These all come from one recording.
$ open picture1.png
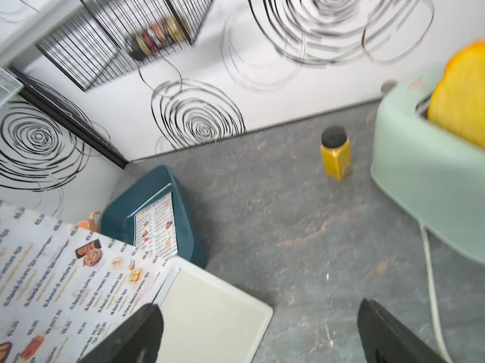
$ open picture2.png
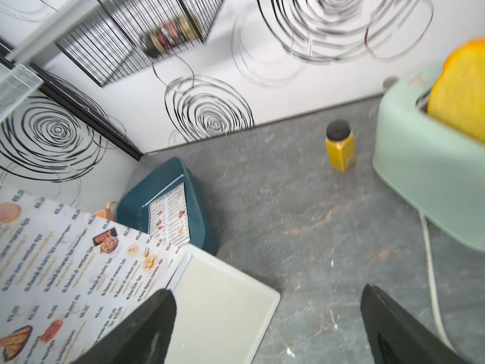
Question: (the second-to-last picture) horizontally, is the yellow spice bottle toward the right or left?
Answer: right

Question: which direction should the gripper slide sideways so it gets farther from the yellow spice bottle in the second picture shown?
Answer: left

